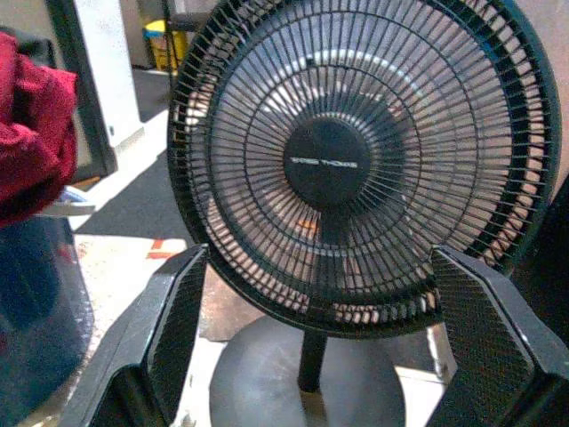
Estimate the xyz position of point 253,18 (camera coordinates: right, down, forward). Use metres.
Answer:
(-0.027, -0.169, 0.320)

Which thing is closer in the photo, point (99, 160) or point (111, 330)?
point (111, 330)

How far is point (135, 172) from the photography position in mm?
1184

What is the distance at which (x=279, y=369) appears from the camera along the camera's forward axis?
0.656 metres

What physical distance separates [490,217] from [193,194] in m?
0.282

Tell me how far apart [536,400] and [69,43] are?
1197 millimetres

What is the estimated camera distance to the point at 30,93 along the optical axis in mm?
237

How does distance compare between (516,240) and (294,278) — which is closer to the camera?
(516,240)

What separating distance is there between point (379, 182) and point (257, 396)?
47.3cm

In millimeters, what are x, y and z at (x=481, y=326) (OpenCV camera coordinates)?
(46, 28, 85)

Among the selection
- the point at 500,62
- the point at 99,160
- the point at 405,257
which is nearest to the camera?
the point at 500,62

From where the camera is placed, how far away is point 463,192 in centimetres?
29.8

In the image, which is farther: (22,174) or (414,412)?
(414,412)

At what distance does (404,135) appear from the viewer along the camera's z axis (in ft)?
0.998

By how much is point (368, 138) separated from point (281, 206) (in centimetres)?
10.8

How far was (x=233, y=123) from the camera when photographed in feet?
1.160

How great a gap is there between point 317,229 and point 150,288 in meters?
0.276

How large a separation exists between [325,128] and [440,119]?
0.093 metres

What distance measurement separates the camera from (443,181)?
0.303 m

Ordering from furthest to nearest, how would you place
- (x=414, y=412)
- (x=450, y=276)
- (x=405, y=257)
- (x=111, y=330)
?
(x=414, y=412), (x=405, y=257), (x=450, y=276), (x=111, y=330)

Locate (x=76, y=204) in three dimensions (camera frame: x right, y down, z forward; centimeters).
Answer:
(-20.4, -0.5, 35.3)

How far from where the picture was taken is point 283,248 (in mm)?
377

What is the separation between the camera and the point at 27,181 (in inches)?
8.46
